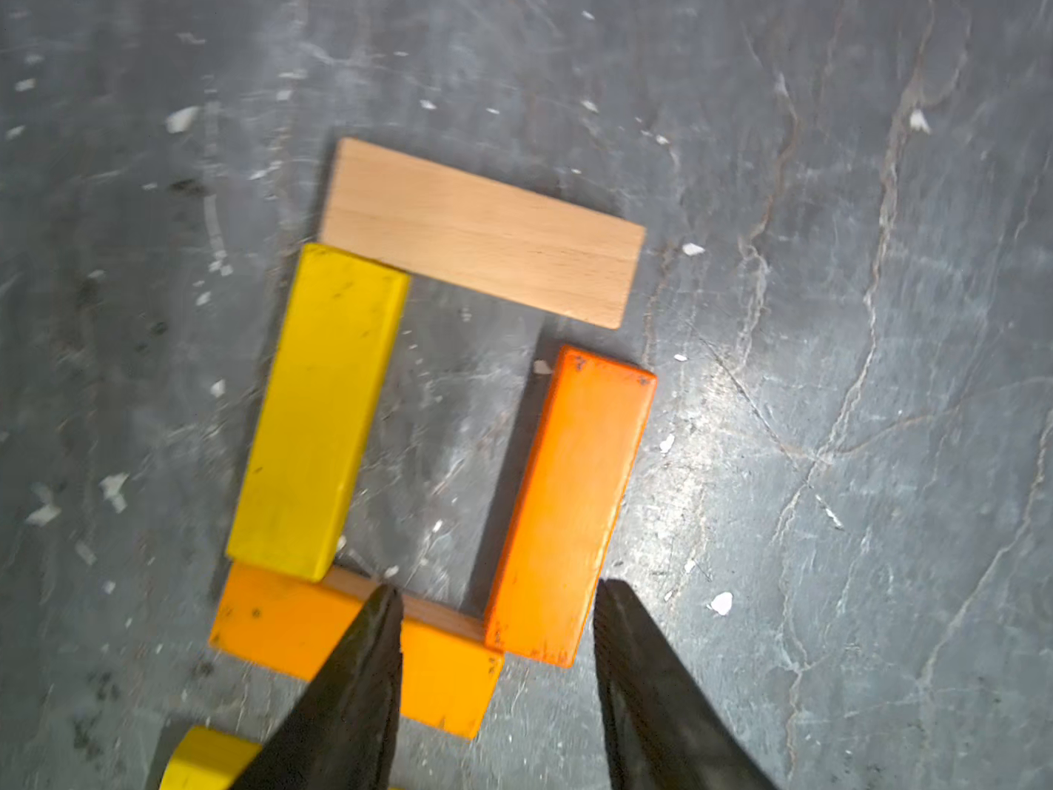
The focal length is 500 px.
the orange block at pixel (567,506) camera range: 14.7 cm
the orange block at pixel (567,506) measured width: 3.0 cm
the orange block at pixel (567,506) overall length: 8.9 cm
